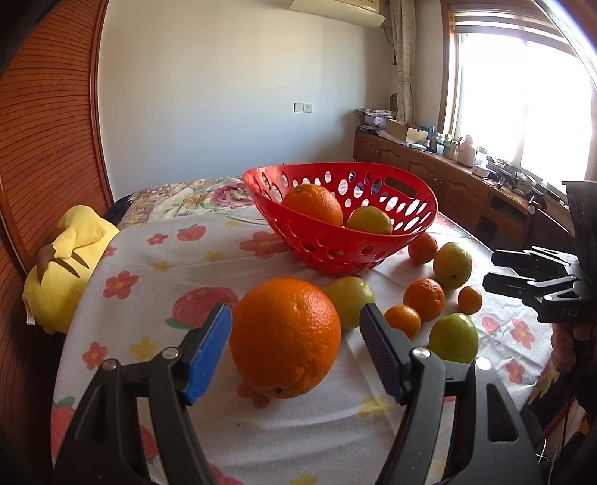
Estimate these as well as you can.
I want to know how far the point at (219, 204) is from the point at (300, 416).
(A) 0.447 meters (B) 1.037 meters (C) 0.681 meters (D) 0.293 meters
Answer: B
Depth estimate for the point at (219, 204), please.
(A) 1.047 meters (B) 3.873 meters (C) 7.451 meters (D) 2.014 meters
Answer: A
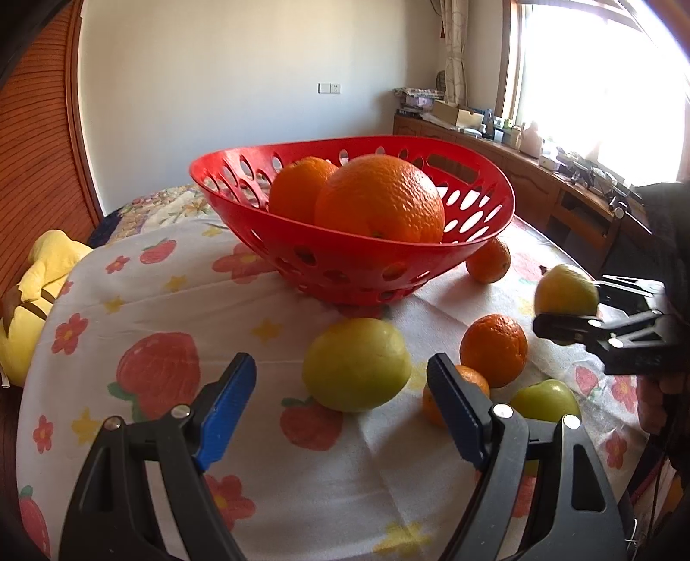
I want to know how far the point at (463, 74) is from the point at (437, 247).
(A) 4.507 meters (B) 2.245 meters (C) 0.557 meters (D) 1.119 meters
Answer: B
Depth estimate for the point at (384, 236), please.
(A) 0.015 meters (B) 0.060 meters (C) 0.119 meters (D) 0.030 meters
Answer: C
